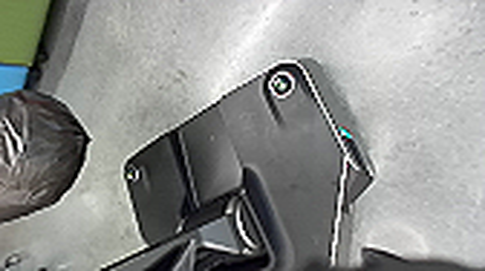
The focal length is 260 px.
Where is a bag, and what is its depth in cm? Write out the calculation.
Pixel: (38, 154)
Edge pixels: (44, 96), (44, 206)
Apparent span = 206 − 96 = 110 px
True span ≈ 23.2 cm
Distance = focal length × true span / apparent span = 260 × 23.2 / 110 = 54.8 cm
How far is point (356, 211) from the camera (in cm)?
77.9
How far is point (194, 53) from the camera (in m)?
1.005
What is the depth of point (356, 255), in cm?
73.9
